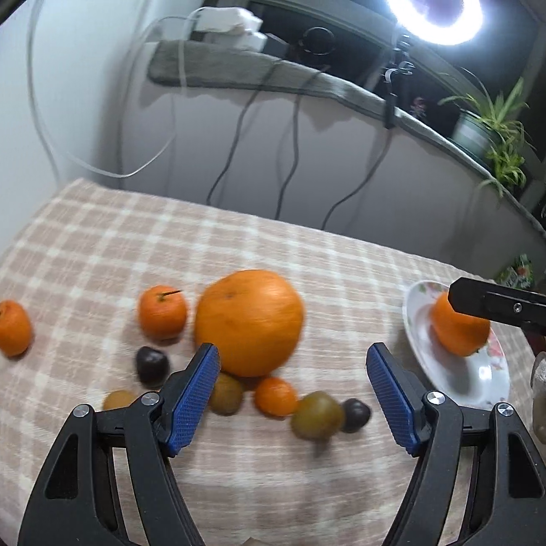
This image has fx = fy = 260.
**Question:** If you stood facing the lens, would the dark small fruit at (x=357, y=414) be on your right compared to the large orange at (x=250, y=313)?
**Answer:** no

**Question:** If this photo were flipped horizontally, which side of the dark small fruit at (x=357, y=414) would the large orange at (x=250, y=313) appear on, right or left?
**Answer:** right

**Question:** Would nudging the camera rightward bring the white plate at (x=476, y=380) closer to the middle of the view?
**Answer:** yes

